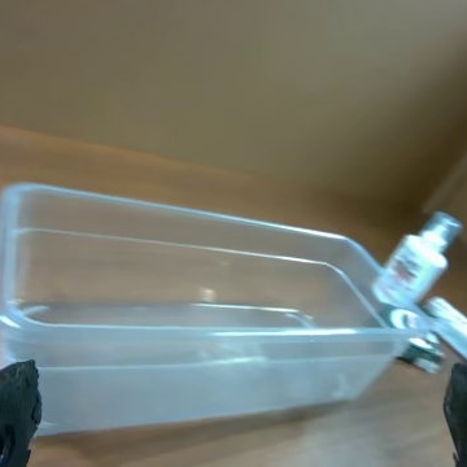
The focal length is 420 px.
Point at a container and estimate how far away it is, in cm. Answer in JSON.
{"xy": [187, 313], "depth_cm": 38.3}
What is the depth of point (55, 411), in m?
0.232
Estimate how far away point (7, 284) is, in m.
0.201
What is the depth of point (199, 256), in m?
0.364
